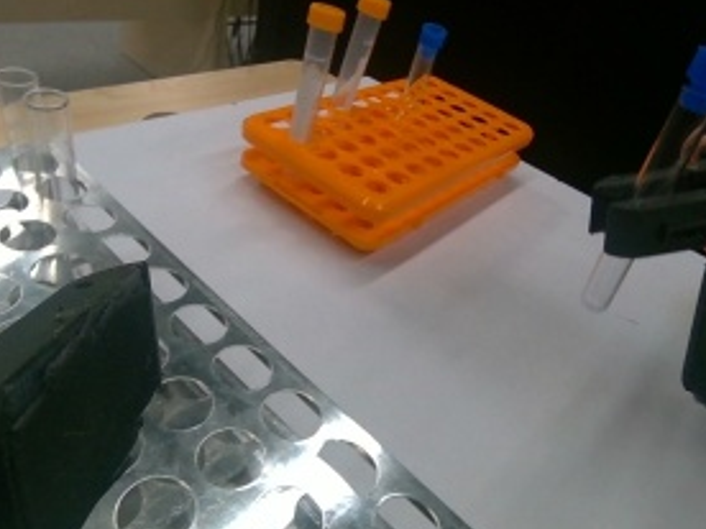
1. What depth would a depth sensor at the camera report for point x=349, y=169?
The camera is separated from point x=349, y=169 by 361 mm.
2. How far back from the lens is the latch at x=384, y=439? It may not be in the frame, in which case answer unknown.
unknown
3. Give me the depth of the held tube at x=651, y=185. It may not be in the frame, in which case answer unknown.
From the viewpoint of this photo, the held tube at x=651, y=185 is 219 mm away.
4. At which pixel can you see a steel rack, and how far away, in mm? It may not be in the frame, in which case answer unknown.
x=205, y=389, 170 mm
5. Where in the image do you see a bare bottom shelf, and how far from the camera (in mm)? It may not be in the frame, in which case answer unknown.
unknown
